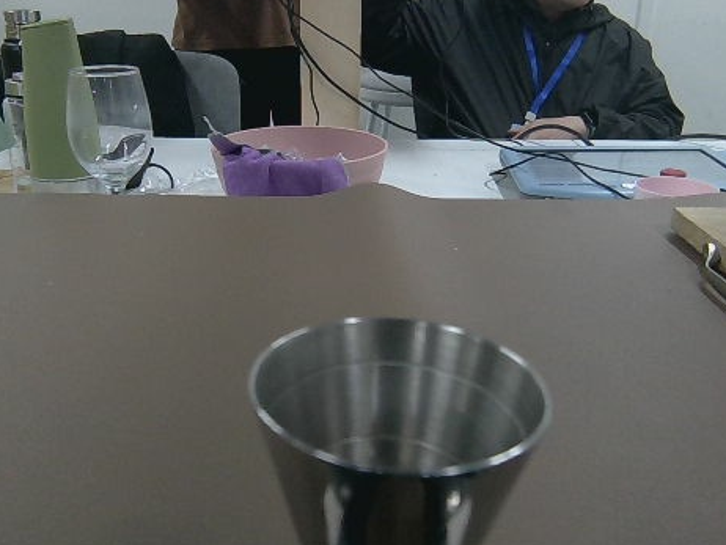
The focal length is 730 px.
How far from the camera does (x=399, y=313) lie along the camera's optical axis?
0.40 m

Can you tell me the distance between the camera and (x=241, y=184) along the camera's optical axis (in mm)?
711

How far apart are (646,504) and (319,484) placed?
0.20m

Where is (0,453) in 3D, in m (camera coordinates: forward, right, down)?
(0.282, -0.143, 0.071)

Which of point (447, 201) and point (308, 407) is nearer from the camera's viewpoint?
point (308, 407)

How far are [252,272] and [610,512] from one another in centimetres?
25.8

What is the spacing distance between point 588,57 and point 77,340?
139.9 centimetres

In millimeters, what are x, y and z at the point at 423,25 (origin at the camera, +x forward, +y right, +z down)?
(1505, 124, -509)

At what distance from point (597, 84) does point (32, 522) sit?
58.62 inches

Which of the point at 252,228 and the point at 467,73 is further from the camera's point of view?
the point at 467,73

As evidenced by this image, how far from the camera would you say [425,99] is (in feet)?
5.13

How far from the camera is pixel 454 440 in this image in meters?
0.14

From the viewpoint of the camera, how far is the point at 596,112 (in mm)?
1432

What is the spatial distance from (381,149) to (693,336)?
0.50 metres

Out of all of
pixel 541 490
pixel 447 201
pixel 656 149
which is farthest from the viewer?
pixel 656 149

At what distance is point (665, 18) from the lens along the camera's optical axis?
236.3 centimetres

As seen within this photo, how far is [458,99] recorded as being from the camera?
4.955 ft

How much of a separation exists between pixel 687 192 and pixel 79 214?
56.4 centimetres

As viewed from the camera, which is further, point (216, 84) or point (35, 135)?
point (216, 84)

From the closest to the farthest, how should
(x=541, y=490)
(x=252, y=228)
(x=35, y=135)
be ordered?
(x=541, y=490) < (x=252, y=228) < (x=35, y=135)

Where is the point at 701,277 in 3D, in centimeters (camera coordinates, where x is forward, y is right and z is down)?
(45.7, 20.5, 0.3)

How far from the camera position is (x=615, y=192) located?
884 millimetres

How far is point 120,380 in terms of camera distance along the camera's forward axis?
1.091 ft
